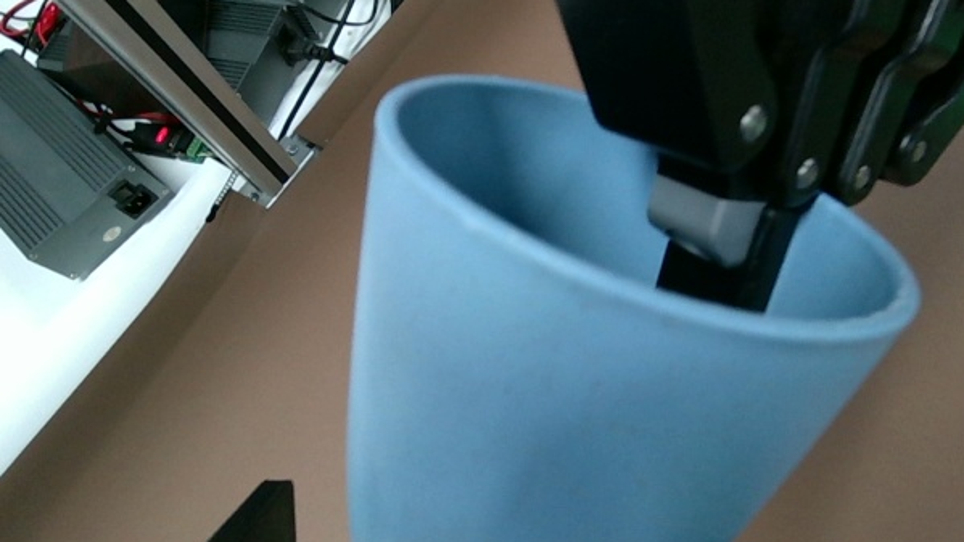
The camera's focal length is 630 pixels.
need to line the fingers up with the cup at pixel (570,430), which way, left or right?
right
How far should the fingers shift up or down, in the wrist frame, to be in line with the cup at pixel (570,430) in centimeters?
5 centimetres up
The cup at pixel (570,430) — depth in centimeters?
8 centimetres
